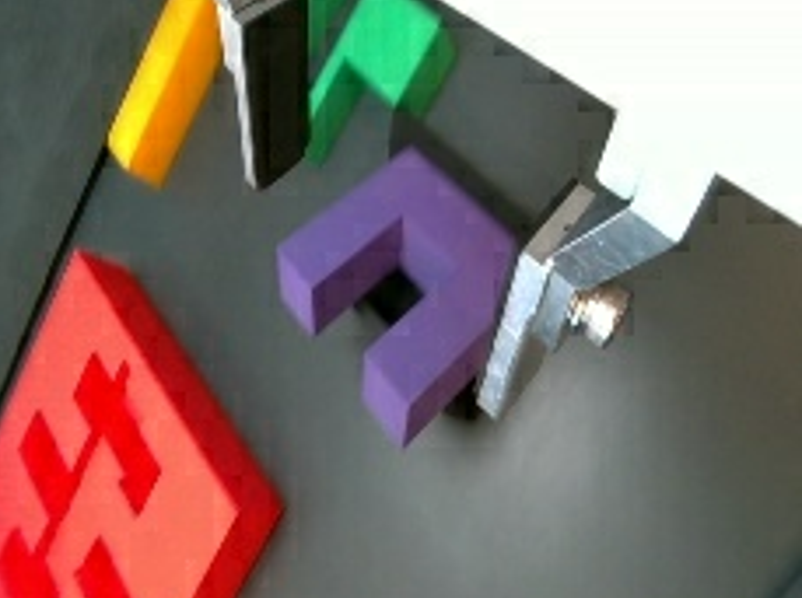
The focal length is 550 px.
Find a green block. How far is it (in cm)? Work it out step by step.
Pixel: (393, 43)
Endpoints: (329, 57), (425, 107)
Size in the image = sqrt((425 - 329)**2 + (107 - 57)**2) = 108 px
Physical size ~ 6.9 cm
Depth = focal length * physical size / size in the image = 550 * 6.9 / 108 = 35.1 cm
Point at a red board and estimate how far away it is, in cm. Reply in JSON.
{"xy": [113, 519], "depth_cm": 39.1}
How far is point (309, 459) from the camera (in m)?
0.379
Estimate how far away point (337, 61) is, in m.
0.362
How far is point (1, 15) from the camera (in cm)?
46.4
